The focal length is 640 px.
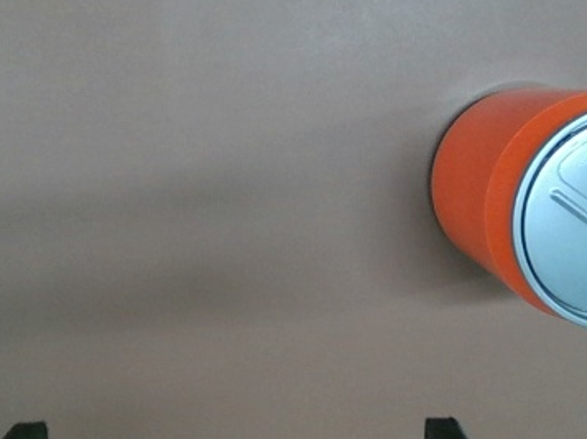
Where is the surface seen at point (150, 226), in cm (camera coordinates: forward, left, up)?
(63.9, 14.4, -0.6)

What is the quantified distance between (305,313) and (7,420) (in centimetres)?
33.9

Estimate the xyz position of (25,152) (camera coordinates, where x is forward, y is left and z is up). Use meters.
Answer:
(0.620, 0.265, 0.067)

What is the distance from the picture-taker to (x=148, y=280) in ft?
2.132

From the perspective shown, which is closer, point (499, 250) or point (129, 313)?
point (499, 250)

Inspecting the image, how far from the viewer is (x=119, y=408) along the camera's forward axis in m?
0.678

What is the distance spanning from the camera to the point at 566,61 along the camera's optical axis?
61.6 centimetres

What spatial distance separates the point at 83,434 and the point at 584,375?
53.8cm

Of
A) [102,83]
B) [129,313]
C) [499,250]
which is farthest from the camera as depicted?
[129,313]

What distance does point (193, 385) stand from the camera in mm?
675

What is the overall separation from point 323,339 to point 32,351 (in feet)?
0.997

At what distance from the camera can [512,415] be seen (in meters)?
0.692

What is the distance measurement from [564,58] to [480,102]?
10.1 centimetres

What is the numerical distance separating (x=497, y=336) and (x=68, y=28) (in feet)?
1.743

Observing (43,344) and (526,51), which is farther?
(43,344)

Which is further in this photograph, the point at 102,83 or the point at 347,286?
the point at 347,286

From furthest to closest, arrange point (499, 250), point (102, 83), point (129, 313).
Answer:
1. point (129, 313)
2. point (102, 83)
3. point (499, 250)

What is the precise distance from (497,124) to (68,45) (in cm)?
40.1

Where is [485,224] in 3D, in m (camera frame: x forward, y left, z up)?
(0.490, -0.147, -0.004)

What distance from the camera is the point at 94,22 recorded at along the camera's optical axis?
59.6 cm

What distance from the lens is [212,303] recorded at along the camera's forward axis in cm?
65.7

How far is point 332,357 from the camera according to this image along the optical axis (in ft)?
2.207

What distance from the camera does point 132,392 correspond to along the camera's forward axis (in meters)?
0.674
